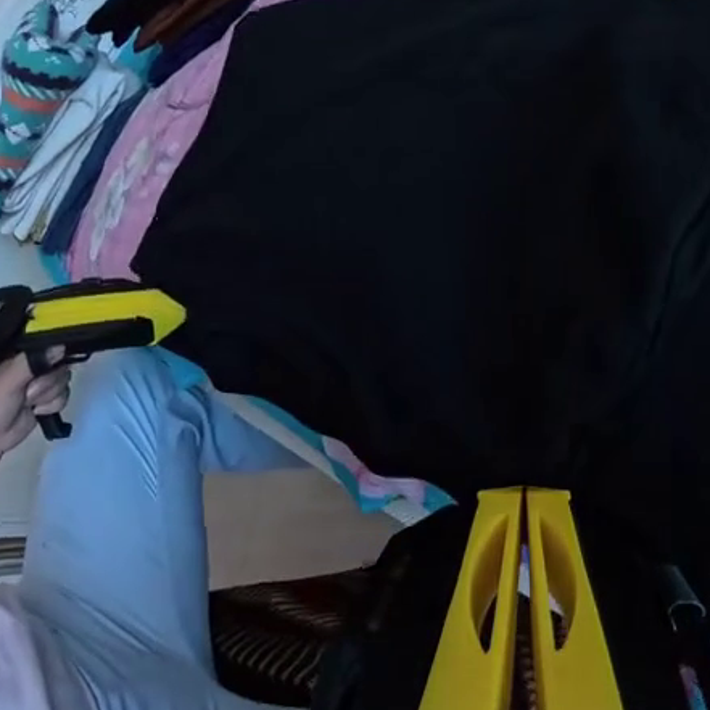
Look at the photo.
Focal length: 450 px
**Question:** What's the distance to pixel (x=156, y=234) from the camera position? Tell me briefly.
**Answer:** I'd say 542 mm.

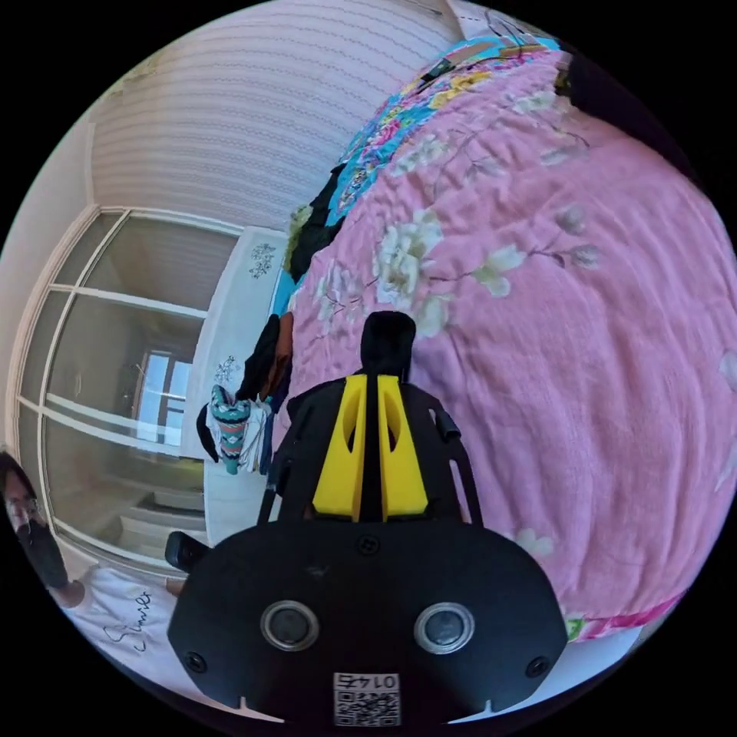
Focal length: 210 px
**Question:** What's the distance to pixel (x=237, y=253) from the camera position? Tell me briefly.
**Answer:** I'd say 1816 mm.

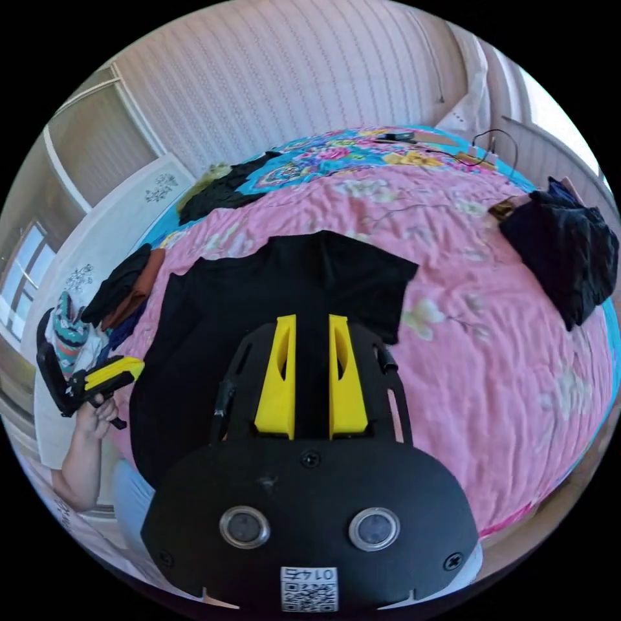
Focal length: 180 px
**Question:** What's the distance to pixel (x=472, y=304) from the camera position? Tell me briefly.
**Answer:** I'd say 237 mm.

